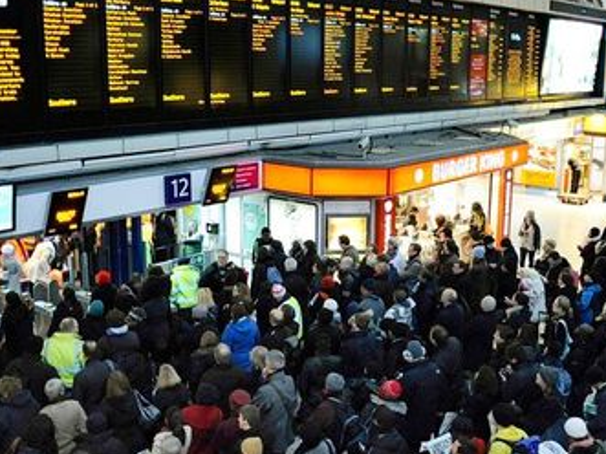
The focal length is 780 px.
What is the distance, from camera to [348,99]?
47.4 ft

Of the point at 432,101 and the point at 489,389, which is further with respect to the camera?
the point at 432,101

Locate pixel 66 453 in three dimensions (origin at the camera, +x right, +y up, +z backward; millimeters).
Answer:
(-1932, -1851, -6414)

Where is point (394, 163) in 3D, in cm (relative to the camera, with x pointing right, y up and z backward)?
(160, 110, -1369)

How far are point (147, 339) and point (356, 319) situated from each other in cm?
256

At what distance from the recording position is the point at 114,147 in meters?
10.2

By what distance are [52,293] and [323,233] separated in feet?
15.6

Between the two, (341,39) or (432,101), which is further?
(432,101)

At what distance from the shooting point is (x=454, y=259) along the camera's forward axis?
38.4 ft

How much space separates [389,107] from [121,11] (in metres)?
6.77

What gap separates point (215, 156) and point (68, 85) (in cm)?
295

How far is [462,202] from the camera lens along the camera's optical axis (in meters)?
17.9

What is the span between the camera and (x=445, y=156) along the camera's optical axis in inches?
605

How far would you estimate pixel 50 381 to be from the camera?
673cm

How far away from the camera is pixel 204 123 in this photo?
11.5 meters

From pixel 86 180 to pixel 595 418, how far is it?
21.6ft

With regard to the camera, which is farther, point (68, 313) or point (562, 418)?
point (68, 313)

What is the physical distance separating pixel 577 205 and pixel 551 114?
300cm

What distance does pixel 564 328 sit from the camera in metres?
9.55

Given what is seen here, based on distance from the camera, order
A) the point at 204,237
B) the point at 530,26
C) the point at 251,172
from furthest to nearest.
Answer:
the point at 530,26 > the point at 204,237 > the point at 251,172

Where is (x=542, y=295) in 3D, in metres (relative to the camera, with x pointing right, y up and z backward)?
(3.50, -1.00, -11.36)

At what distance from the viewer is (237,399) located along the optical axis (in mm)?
6825

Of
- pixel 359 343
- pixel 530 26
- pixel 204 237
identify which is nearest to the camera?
pixel 359 343
